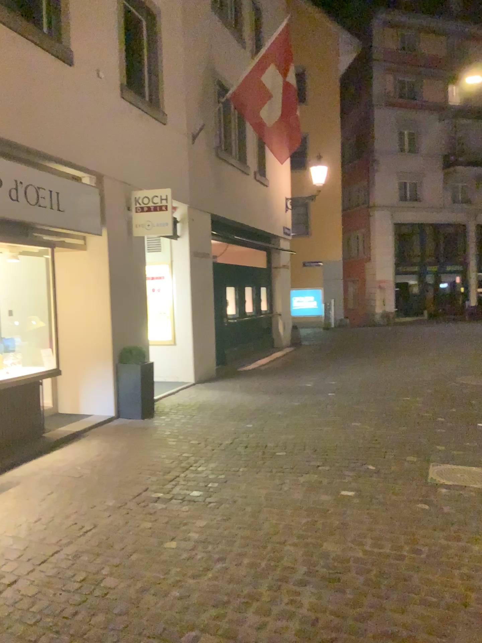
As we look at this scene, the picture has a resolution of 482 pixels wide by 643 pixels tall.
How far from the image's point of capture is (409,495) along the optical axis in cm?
390

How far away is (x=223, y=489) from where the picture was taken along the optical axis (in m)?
4.24

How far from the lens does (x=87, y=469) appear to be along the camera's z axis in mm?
4836

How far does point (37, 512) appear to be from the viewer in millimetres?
3967

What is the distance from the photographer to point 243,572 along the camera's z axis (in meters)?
2.97

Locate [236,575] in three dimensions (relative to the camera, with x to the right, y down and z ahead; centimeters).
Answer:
(-2, 144, 295)

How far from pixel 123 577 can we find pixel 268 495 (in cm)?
137

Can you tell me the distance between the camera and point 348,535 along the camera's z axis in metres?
3.33

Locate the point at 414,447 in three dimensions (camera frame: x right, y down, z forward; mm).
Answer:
(1628, 1238, 4980)

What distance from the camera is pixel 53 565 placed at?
126 inches

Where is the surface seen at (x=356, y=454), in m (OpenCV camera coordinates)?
(1.06, 1.28, 4.87)

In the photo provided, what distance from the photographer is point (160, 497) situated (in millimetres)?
4160

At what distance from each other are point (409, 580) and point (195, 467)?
7.88 feet

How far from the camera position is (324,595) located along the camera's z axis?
2707 millimetres
